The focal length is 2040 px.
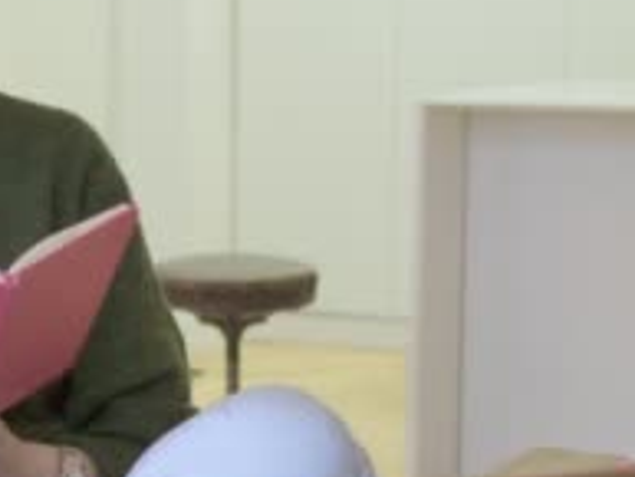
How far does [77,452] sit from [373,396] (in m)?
3.85

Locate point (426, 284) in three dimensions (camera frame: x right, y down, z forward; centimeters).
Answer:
(19, 8, 373)

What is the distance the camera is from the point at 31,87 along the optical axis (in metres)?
5.07

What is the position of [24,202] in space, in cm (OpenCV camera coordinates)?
(-22, -3, 156)

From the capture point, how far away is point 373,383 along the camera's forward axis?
5.47m

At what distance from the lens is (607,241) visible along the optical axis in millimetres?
3740

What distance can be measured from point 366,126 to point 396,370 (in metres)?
0.77

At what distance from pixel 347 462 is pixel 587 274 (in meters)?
2.64

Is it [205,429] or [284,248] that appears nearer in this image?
[205,429]

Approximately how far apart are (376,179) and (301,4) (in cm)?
56

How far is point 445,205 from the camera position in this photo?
3.79 meters

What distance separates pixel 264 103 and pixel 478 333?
241 centimetres

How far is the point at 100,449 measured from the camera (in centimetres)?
151

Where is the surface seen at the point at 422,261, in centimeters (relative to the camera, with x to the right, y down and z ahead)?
(19, 4, 373)

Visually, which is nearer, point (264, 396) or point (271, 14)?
point (264, 396)

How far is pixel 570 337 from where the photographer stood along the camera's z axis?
378 centimetres

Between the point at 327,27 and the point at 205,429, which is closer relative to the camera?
the point at 205,429

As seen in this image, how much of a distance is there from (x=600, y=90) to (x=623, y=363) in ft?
1.98

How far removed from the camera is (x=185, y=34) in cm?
574

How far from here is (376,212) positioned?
6042mm

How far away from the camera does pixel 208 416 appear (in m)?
1.19
